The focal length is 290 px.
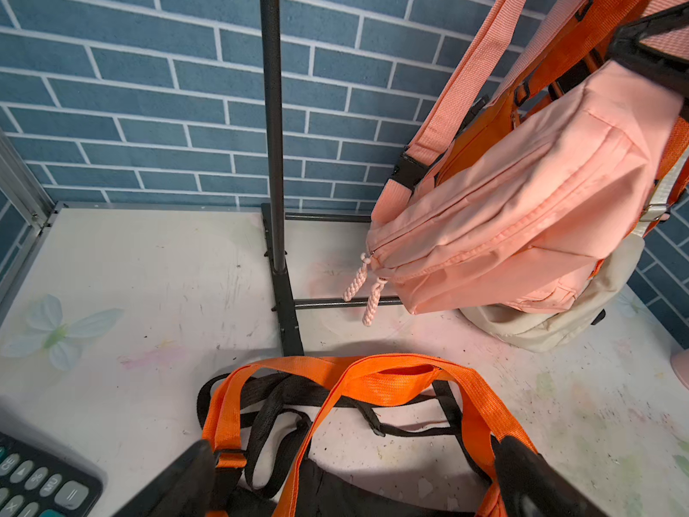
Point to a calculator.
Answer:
(9,474)

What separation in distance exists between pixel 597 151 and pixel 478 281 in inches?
4.49

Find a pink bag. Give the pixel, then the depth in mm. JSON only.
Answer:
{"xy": [510, 215], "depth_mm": 203}

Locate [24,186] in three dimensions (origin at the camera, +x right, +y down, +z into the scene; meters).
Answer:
(-0.461, -0.098, 0.443)

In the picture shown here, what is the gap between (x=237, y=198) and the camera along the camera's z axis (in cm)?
54.4

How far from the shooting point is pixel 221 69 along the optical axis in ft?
1.32

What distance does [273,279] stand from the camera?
17.59 inches

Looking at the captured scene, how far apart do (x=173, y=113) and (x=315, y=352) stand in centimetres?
37.0

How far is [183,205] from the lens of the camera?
0.53 m

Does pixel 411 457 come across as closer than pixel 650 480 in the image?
Yes

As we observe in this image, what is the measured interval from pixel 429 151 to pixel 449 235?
0.11 meters

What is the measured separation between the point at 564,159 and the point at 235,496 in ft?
1.27

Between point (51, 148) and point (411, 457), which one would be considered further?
point (51, 148)

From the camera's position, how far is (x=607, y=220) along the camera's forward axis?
0.19 m

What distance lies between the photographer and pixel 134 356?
14.05 inches

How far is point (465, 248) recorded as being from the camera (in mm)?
230

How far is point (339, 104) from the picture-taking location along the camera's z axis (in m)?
0.47

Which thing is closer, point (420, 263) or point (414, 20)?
point (420, 263)

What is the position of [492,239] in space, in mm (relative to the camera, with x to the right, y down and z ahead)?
(114, -13, 219)
